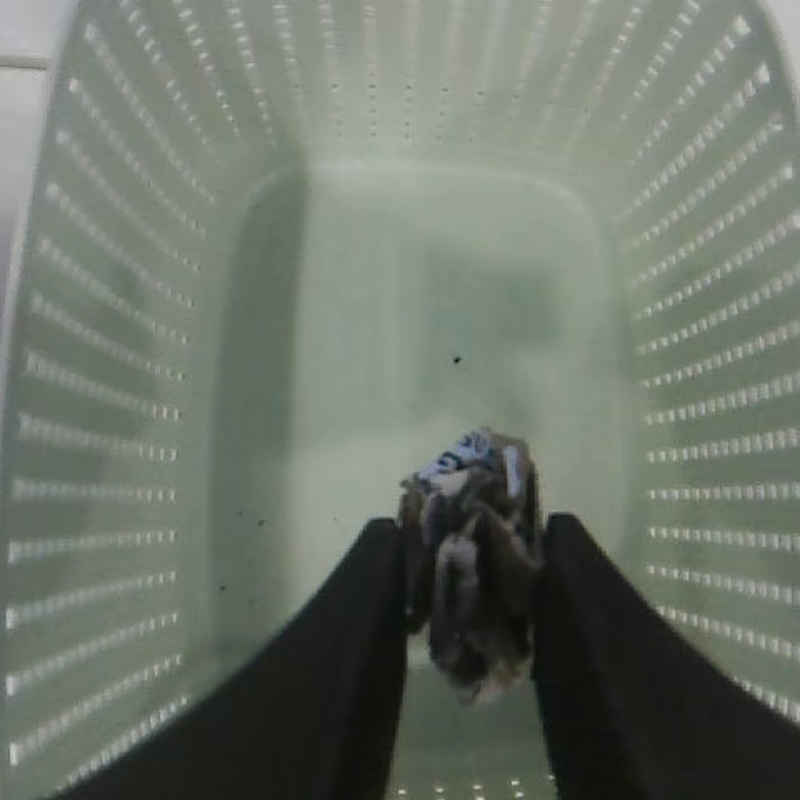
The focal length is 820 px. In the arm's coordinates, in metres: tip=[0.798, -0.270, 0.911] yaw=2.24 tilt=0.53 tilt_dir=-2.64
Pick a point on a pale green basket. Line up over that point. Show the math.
Pale green basket: at (90, 419)
Where the gripper would land: (467, 540)
Error right in the image: about -0.074 m
Error up in the image: about 0.020 m
Image right, in the arm's axes = (cos(yaw), sin(yaw)) = (cos(2.24), sin(2.24)) = (-0.620, 0.784)
Image up, in the arm's axes = (-sin(yaw), cos(yaw)) = (-0.784, -0.620)
Move = error right * image right + error up * image up = -0.074 * (-0.620, 0.784) + 0.020 * (-0.784, -0.620) = (0.030, -0.070) m
New position = tip + move = (0.798, -0.270) + (0.030, -0.070) = (0.828, -0.340) m
Length of the move = sqrt(0.030^2 + (-0.070)^2) = 0.076 m
Lined up to begin with (within 0.02 m)? 0.076 >= 0.02, so no
